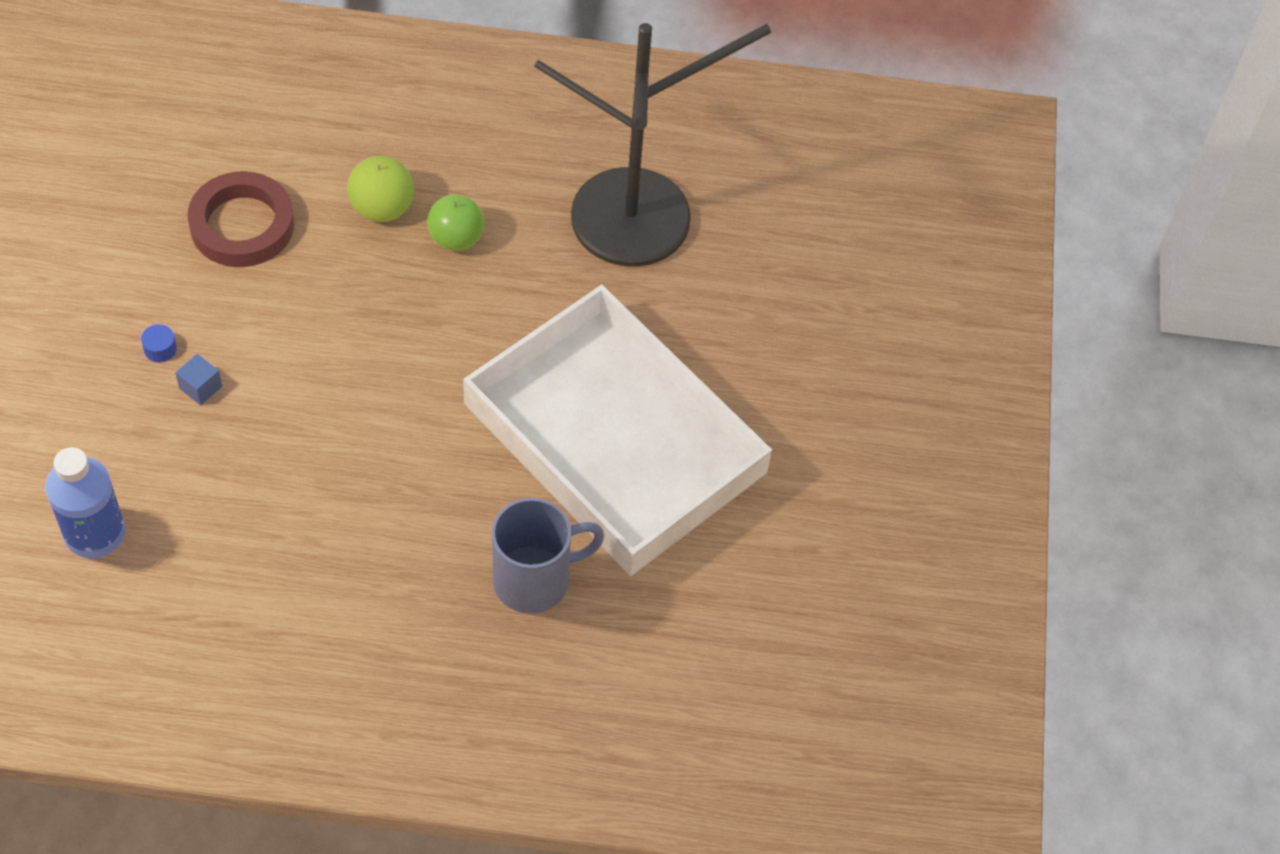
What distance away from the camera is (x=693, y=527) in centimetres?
216.1

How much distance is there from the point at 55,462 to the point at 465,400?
1.408 feet

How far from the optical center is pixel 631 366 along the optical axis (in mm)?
2259

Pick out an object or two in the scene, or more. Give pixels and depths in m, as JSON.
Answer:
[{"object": "tray", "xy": [616, 428], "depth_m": 2.217}, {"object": "cap", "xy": [159, 343], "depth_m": 2.221}]

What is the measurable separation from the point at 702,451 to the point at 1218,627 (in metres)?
1.20

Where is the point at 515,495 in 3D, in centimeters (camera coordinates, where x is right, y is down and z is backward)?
(-12.7, 7.0, -217.3)

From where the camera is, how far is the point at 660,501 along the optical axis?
217.5 cm

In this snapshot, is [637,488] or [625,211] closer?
[637,488]

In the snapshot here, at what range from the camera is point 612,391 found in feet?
7.35

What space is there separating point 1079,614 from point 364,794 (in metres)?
1.41

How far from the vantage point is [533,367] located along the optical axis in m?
2.25

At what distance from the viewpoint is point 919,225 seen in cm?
238.0

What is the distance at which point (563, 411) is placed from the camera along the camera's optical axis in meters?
2.23

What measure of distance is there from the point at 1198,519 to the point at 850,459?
3.773 feet

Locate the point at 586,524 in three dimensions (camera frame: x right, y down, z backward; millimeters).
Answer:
(-52, 94, -2063)

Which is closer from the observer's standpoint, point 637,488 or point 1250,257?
point 637,488

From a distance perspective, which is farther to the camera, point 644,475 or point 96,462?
point 644,475

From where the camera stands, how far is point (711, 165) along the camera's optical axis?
2.41 m
